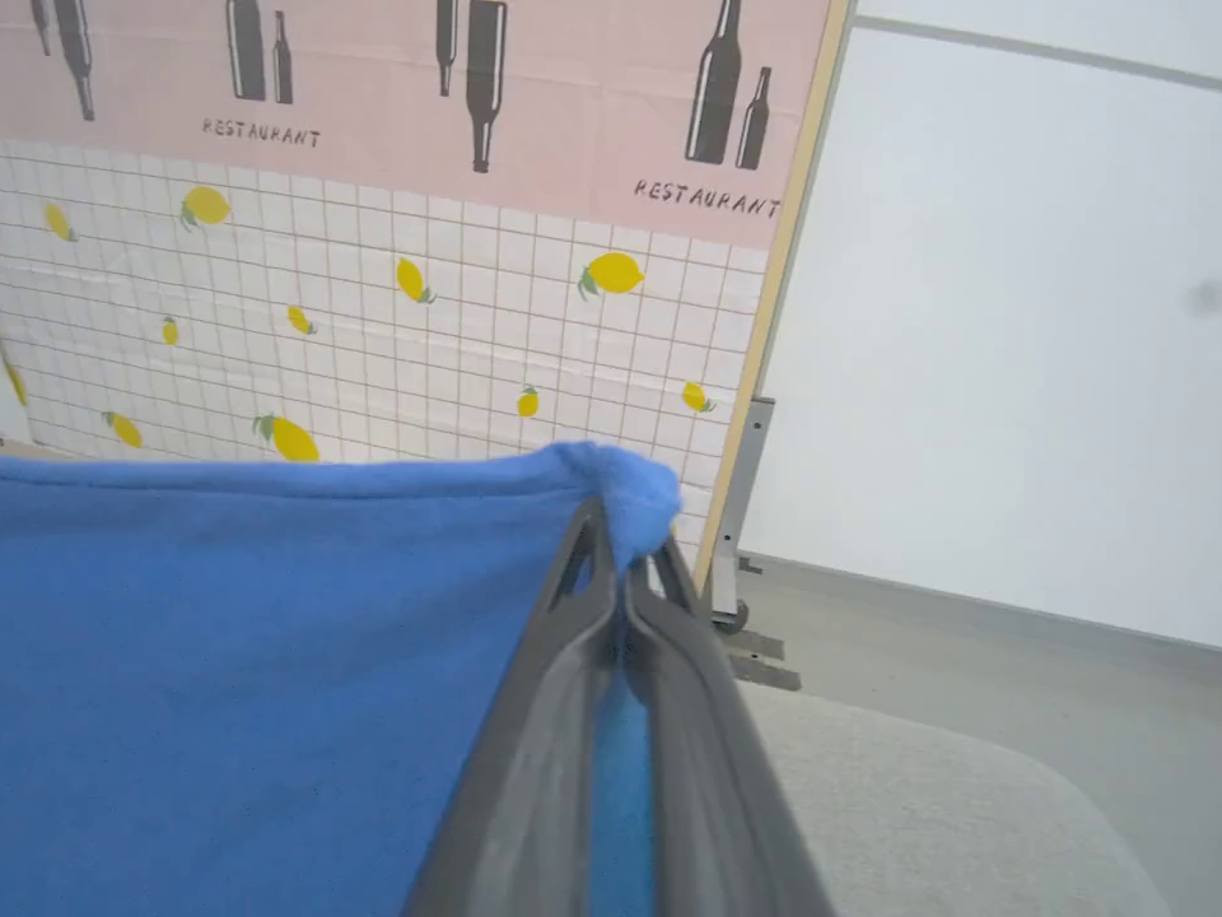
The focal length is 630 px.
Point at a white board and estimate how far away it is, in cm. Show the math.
Position in the image: (1091, 367)
Opposite edges: (1063, 614), (1170, 85)
Size in the image = √((1170 - 1063)² + (614 - 85)²) = 540 px
Physical size ≈ 79.4 cm
Depth = focal length × physical size / size in the image = 630 × 79.4 / 540 = 92.6 cm
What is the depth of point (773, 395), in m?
1.006
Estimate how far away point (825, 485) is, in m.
1.057
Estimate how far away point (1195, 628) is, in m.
1.029
